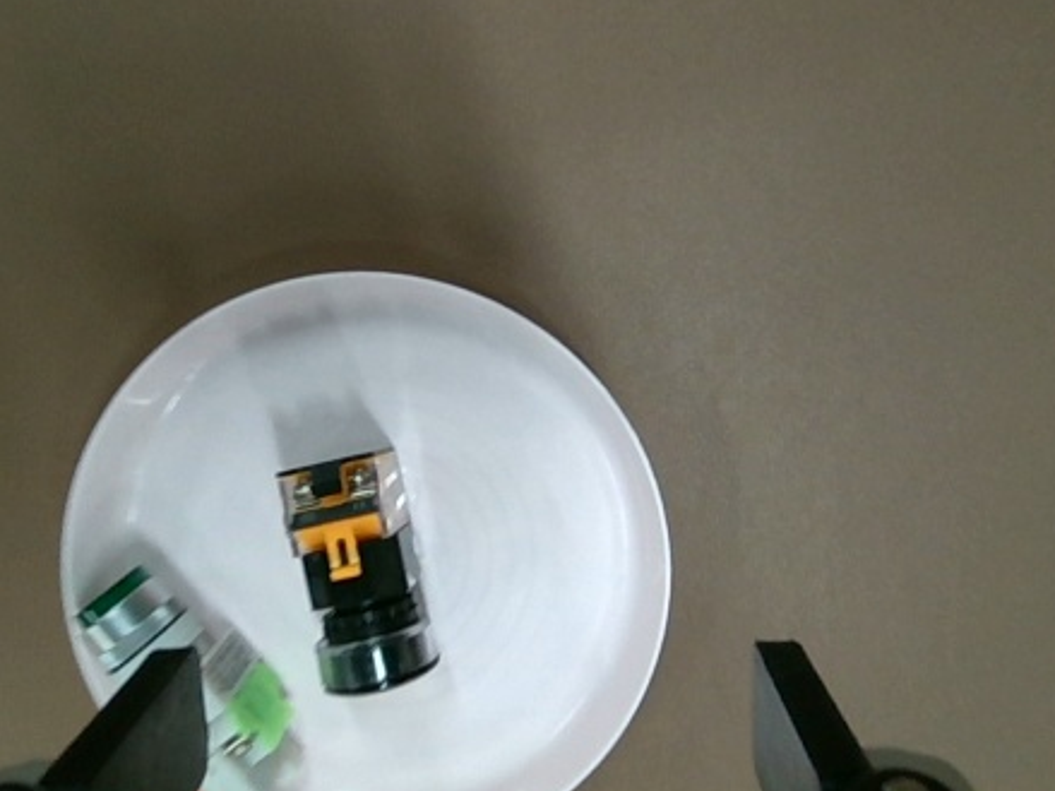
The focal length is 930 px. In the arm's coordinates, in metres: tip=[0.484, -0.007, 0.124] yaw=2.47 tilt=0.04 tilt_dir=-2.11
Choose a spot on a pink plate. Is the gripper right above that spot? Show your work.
Pink plate: at (510, 583)
Where the gripper would land: (502, 484)
Offset right in the picture ≈ 0.002 m
Offset up in the picture ≈ -0.032 m
Picture right, in the arm's axes = (cos(yaw), sin(yaw)) = (cos(2.47), sin(2.47)) = (-0.783, 0.622)
Picture up, in the arm's axes = (-sin(yaw), cos(yaw)) = (-0.622, -0.783)
Move = offset right × picture right + offset up × picture up = 0.002 × (-0.783, 0.622) + (-0.032) × (-0.622, -0.783) = (0.018, 0.026) m
New position = tip + move = (0.484, -0.007) + (0.018, 0.026) = (0.502, 0.019) m
Distance to move = √(0.018² + 0.026²) = 0.032 m
Lined up (within 0.02 m)? 0.032 ≥ 0.02, so no
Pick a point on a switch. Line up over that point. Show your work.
Switch: at (352, 571)
Where the gripper would land: (502, 484)
Offset right in the picture ≈ -0.040 m
Offset up in the picture ≈ -0.015 m
Picture right, in the arm's axes = (cos(yaw), sin(yaw)) = (cos(2.47), sin(2.47)) = (-0.783, 0.622)
Picture up, in the arm's axes = (-sin(yaw), cos(yaw)) = (-0.622, -0.783)
Move = offset right × picture right + offset up × picture up = -0.040 × (-0.783, 0.622) + (-0.015) × (-0.622, -0.783) = (0.041, -0.013) m
New position = tip + move = (0.484, -0.007) + (0.041, -0.013) = (0.525, -0.020) m
Distance to move = √(0.041² + (-0.013)²) = 0.043 m
Lined up before the move (within 0.02 m)? 0.043 ≥ 0.02, so no
